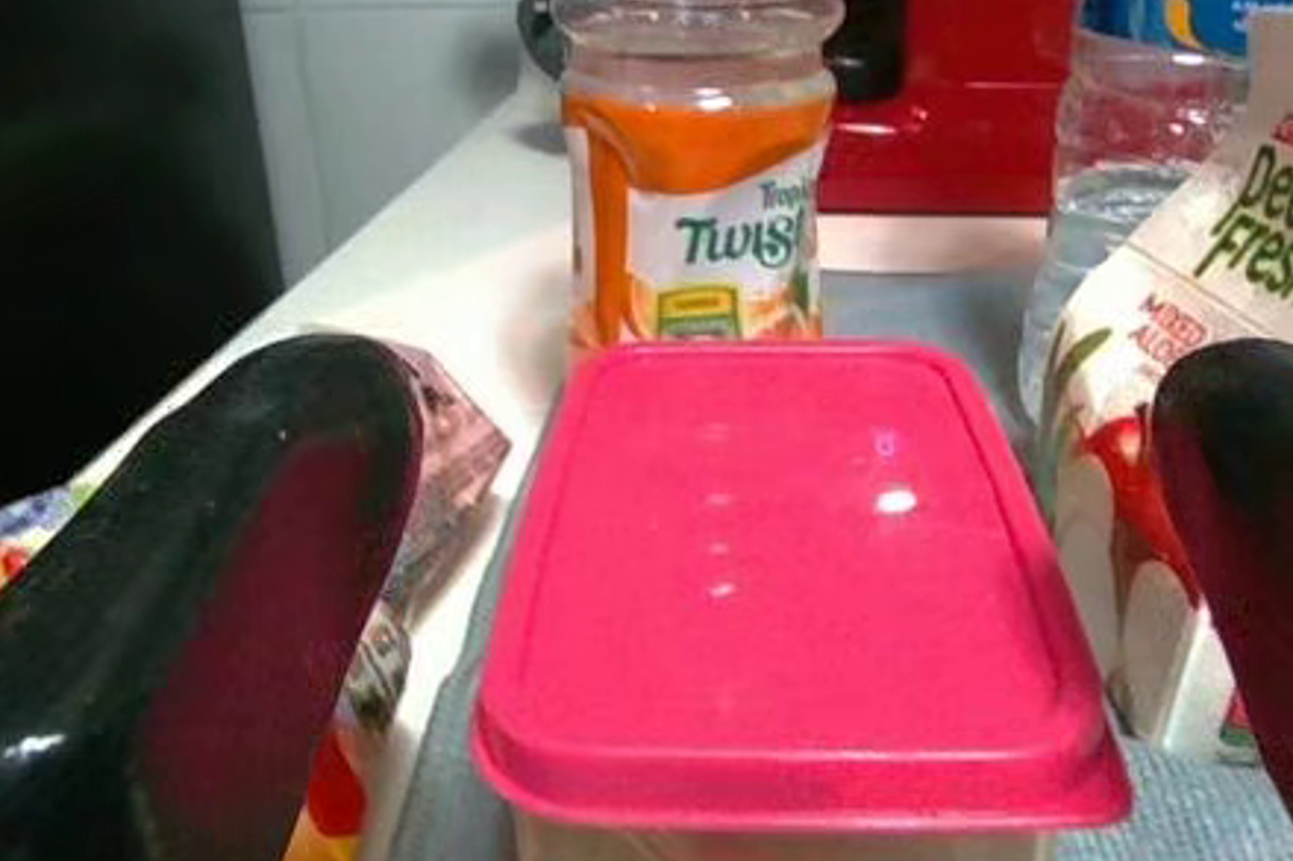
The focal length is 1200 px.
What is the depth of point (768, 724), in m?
0.12
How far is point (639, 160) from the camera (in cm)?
22.6
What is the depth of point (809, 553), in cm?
14.4
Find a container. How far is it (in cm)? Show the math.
Location: (791, 727)
Edge pixels: (489, 655), (1085, 655)
Span in pixels = 1085 − 489 = 596 px
True span ≈ 6.4 cm
Depth = focal length × true span ÷ span in pixels = 1200 × 6.4 ÷ 596 = 12.9 cm
